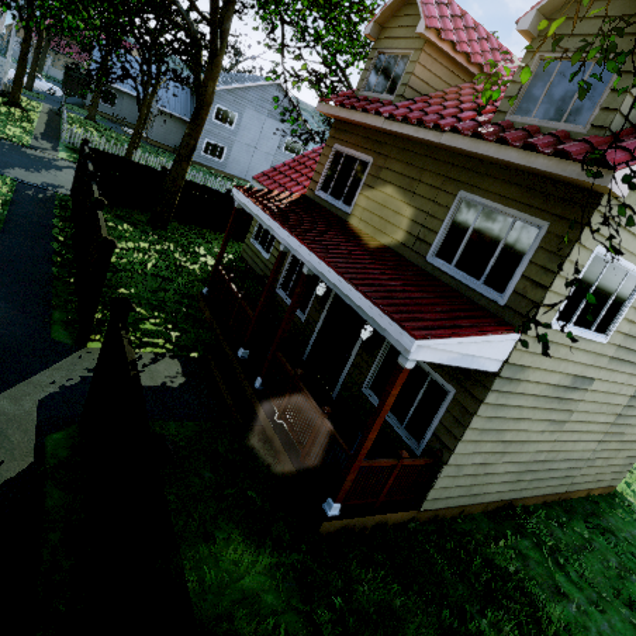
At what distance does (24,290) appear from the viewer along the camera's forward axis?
10196 mm

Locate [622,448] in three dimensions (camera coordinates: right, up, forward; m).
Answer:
(7.58, -3.22, 10.81)

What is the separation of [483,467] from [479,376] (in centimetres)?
203

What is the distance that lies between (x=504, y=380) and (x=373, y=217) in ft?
15.6

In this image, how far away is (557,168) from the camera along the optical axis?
599cm

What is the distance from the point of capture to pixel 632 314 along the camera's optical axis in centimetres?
783

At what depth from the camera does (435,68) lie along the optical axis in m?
9.87

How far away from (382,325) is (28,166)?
19.9m

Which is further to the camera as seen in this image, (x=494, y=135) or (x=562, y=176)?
(x=494, y=135)

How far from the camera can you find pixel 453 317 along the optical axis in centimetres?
649

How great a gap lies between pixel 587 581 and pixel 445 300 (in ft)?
19.8

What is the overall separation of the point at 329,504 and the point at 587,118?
681cm

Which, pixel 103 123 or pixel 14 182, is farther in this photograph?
pixel 103 123

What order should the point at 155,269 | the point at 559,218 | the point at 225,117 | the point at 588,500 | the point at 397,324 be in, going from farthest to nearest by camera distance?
1. the point at 225,117
2. the point at 155,269
3. the point at 588,500
4. the point at 559,218
5. the point at 397,324

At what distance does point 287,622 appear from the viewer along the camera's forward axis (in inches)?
214

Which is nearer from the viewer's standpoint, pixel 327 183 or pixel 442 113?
pixel 442 113

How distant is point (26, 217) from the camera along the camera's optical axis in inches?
560

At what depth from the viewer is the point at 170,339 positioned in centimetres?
1042

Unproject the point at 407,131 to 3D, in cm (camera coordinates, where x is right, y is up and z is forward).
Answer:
(180, 371, 879)

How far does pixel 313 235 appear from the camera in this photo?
8918mm

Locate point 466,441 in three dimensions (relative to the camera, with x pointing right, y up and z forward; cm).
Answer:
(247, -202, 732)

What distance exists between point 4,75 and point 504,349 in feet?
134

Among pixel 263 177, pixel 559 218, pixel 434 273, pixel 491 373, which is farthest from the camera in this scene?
pixel 263 177
